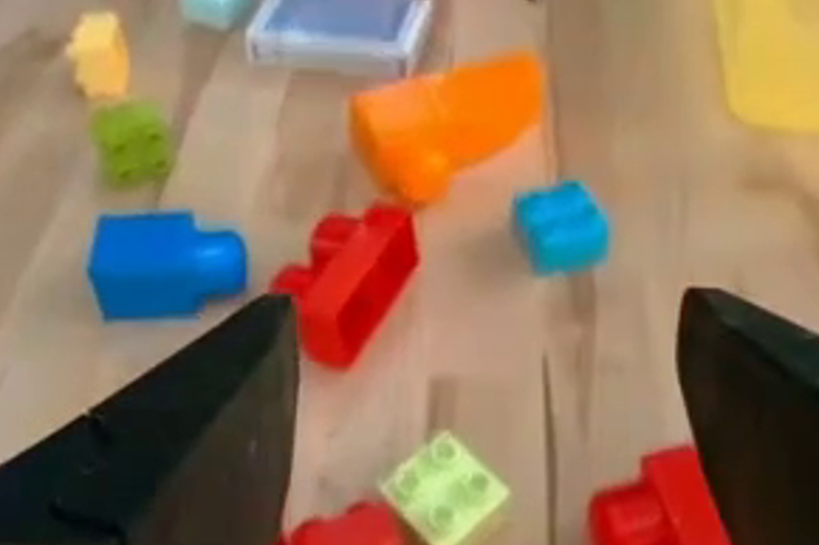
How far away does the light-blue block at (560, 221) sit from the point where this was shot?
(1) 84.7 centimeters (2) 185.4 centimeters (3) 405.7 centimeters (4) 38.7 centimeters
4
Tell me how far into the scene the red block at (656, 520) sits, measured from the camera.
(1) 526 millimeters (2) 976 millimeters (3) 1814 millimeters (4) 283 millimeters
4
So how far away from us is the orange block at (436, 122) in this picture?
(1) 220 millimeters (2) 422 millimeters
2
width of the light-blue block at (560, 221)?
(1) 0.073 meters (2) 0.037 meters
2
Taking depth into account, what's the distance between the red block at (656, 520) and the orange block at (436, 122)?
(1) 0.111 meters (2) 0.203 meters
2
